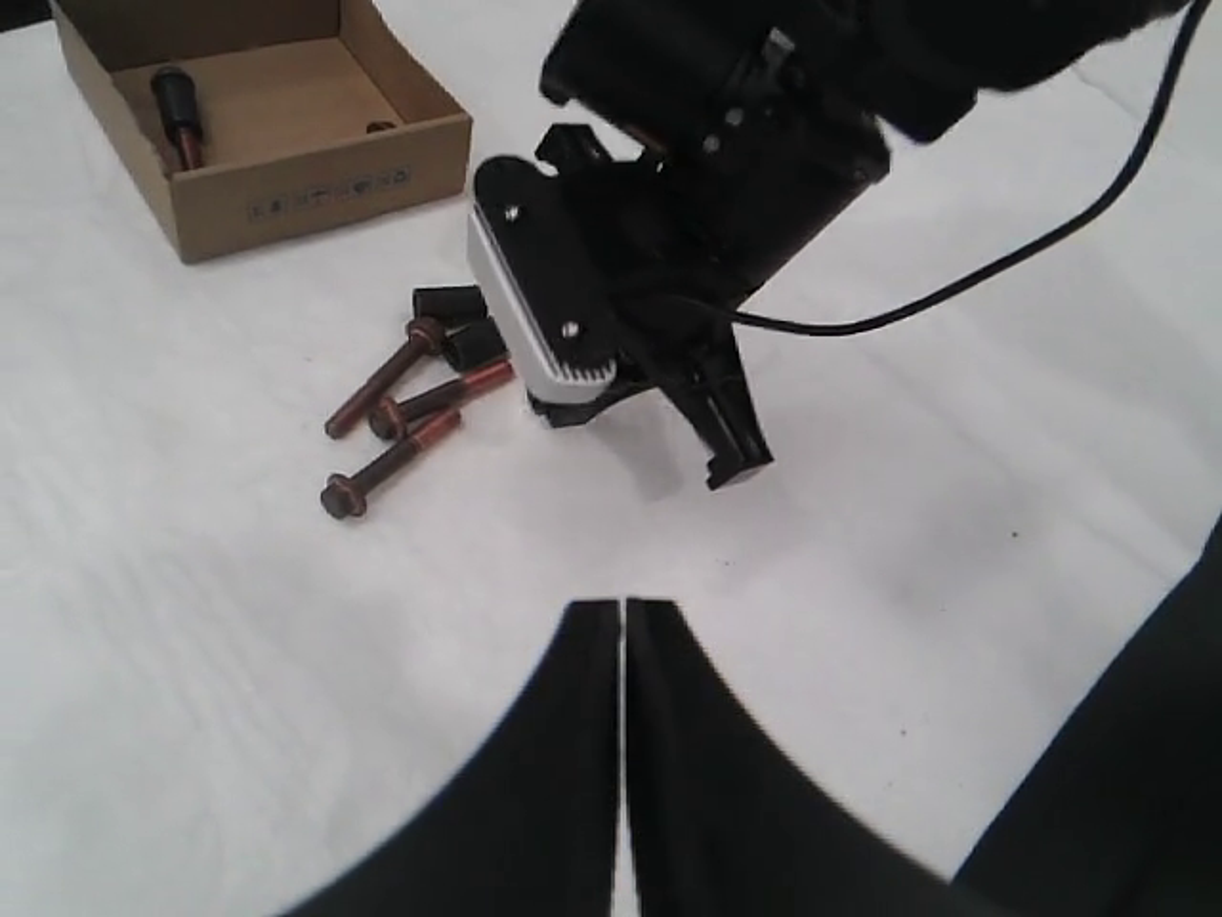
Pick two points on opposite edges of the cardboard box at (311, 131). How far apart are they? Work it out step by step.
Actual size ≈ 16.8 cm
Endpoints: (104, 131), (470, 131)
Size in the image = 470 − 104 = 366 px
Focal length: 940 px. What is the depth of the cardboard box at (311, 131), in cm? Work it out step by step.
Depth = focal length × actual size ÷ size in the image = 940 × 16.8 ÷ 366 = 43.1 cm
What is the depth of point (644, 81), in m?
0.254
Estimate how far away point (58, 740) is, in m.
0.309
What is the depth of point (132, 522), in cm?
35.4
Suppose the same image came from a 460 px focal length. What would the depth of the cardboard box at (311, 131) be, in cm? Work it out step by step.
Depth = focal length × actual size ÷ size in the image = 460 × 16.8 ÷ 366 = 21.1 cm
